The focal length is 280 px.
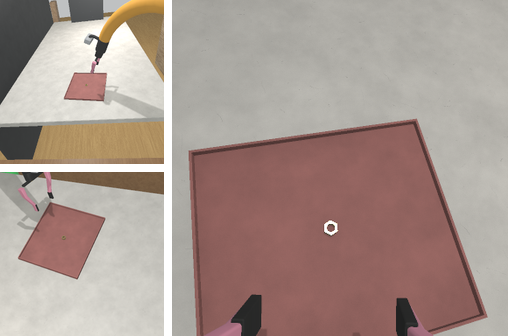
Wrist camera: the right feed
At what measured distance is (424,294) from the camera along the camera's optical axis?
0.900 ft

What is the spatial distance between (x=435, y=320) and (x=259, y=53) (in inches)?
14.22

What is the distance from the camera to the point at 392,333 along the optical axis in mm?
259

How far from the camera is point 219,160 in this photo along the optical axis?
0.995 ft

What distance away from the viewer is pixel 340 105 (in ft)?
1.142

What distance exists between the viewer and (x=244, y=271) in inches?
10.48

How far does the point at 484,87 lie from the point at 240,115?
32.1 cm

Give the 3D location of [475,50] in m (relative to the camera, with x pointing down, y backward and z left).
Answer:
(-0.170, -0.407, -0.197)

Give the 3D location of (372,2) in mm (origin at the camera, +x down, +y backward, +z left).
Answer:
(-247, -421, -49)

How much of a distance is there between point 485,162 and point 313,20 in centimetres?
29.7

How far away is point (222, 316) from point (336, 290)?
0.334 ft

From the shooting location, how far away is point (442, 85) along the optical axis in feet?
1.238

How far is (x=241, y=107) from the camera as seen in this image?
0.333 meters

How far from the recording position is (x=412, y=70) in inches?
15.00

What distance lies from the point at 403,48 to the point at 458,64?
81mm

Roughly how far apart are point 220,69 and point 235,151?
0.114 metres

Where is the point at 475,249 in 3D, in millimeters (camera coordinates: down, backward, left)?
(87, -299, -145)

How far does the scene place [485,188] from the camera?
1.073ft
